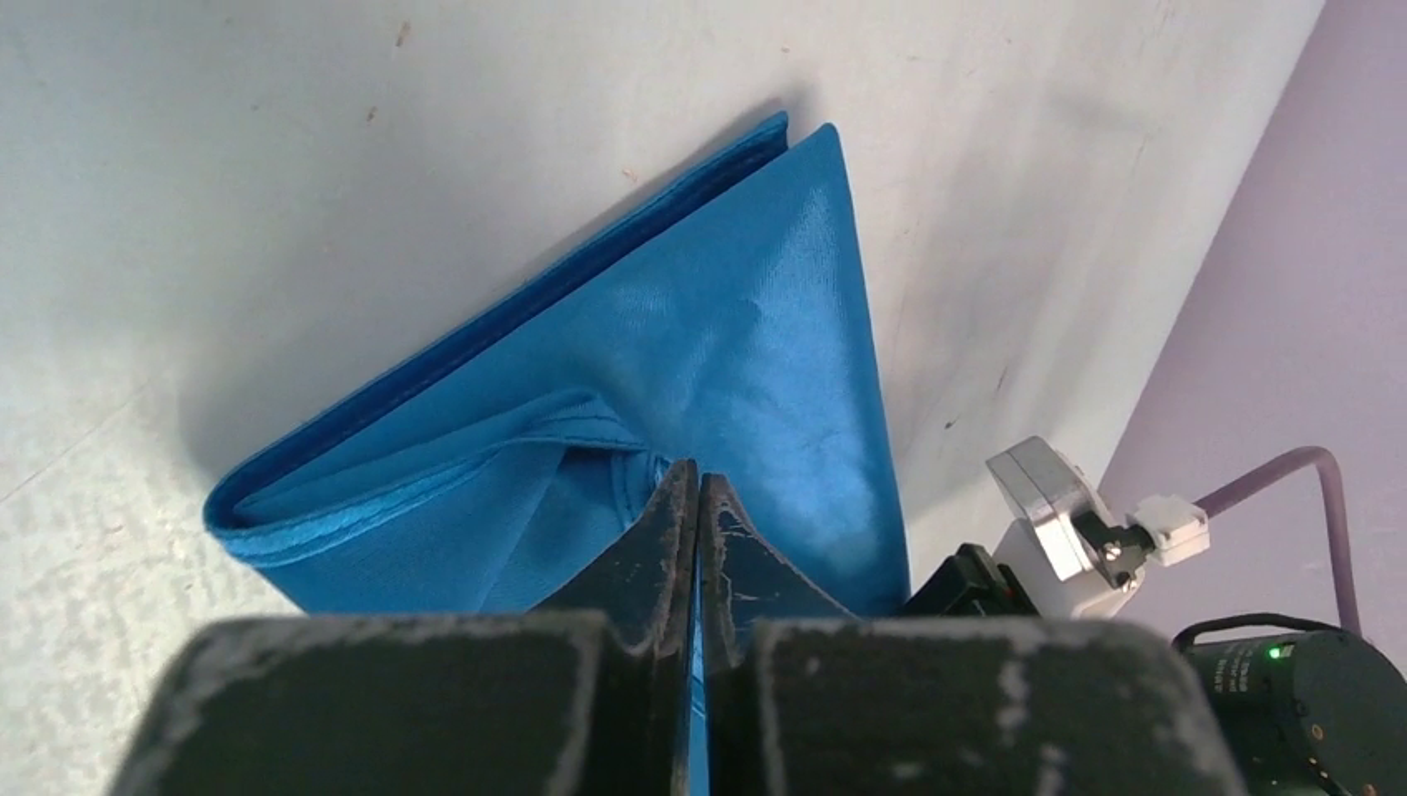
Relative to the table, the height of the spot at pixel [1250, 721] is 156 millimeters.
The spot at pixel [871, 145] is 0 millimeters above the table.
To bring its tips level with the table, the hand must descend 51 millimeters.
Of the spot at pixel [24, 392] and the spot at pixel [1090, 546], the spot at pixel [24, 392] is lower.
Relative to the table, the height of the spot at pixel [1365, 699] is 178 millimeters.
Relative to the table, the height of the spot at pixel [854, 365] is 17 millimeters.
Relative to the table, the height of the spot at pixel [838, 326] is 15 millimeters.
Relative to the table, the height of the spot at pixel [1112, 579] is 103 millimeters.
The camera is 137 millimeters above the table.
